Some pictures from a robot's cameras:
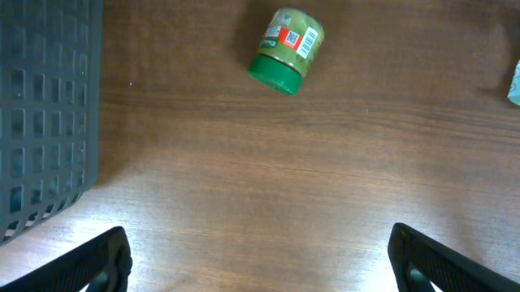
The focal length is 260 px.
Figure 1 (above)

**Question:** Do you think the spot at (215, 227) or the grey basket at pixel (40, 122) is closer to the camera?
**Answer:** The grey basket at pixel (40, 122)

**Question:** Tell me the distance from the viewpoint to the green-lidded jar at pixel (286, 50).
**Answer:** ~0.294 m

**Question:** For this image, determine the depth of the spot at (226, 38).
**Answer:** ~0.366 m

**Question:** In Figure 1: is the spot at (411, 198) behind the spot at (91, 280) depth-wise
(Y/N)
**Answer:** Y

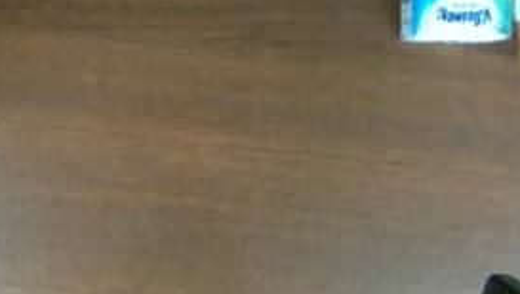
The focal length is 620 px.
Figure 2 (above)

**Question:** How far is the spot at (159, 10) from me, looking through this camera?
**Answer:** ~0.359 m

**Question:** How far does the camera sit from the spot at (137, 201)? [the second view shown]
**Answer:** ~0.376 m

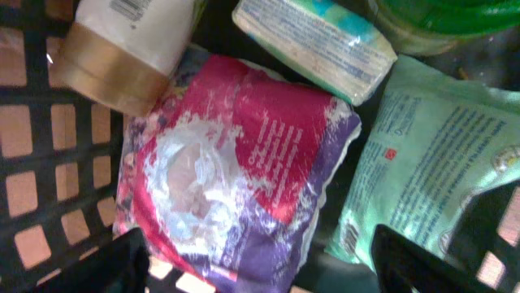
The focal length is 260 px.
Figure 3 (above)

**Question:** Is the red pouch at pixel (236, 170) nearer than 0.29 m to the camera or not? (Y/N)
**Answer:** Y

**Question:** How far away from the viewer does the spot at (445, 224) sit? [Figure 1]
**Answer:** ~0.361 m

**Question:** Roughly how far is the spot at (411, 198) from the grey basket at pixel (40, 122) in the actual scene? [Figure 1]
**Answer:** ~0.454 m

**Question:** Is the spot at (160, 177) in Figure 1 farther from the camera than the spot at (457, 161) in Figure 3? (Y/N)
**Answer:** Y

